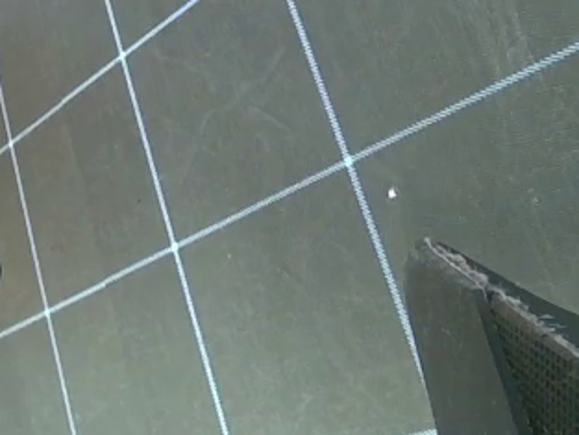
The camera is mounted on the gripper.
(1) Estimate how far from the lens the spot at pixel (154, 189) is. Report lengths in cm.
Solution: 36 cm.
(2) Estimate how far from the lens the spot at pixel (143, 384) is. Report lengths in cm.
Solution: 37 cm.
(3) Estimate how far from the lens the spot at pixel (415, 193) is. Report lengths in cm.
Solution: 28 cm.
(4) Estimate how far from the lens the spot at pixel (193, 132) is. Report lengths in cm.
Solution: 35 cm.
